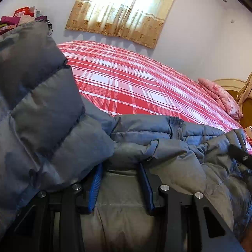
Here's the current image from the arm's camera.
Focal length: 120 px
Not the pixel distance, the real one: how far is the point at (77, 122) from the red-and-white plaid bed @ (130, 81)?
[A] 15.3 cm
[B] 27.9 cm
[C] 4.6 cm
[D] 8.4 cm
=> B
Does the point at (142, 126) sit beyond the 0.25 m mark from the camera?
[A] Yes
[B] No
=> B
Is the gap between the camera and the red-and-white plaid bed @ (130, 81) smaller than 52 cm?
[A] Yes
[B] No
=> A
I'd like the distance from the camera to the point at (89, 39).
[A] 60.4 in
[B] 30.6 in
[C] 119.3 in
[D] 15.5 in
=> A
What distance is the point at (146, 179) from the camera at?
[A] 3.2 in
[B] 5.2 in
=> A
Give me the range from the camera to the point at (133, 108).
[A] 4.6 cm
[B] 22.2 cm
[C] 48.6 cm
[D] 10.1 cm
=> B
